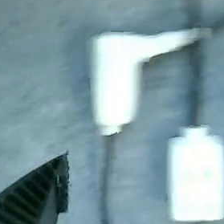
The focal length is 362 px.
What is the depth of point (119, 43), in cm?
20.0
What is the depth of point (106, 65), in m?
0.203
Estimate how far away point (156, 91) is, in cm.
22.9
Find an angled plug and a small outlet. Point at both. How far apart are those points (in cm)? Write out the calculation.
Angled plug: at (117, 77), depth ≈ 20.4 cm
Small outlet: at (197, 192), depth ≈ 22.1 cm
Gap in the image plane ≈ 8.5 cm
Depth gap = 22.1 - 20.4 = 1.7 cm
Total distance = sqrt(gap in the image plane^2 + depth gap^2) = sqrt(8.5^2 + 1.7^2) = 8.7 cm
